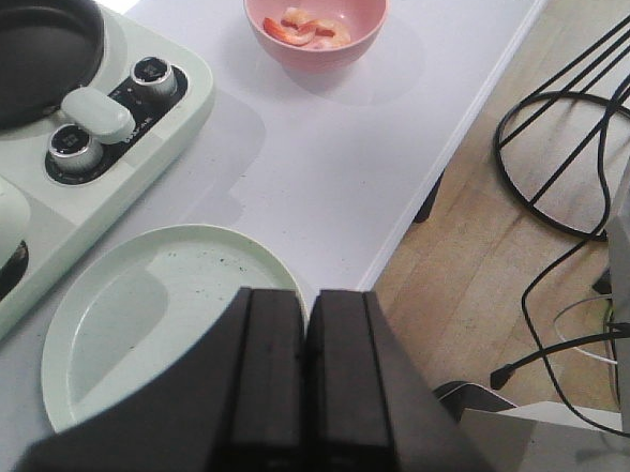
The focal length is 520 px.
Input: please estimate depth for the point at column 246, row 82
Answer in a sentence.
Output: Its depth is about 20.2 inches.
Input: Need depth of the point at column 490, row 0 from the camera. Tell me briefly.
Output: Looks like 22.7 inches.
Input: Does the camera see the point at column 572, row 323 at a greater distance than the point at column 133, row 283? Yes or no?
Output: Yes.
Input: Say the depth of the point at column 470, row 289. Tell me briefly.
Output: Somewhere near 50.3 inches.
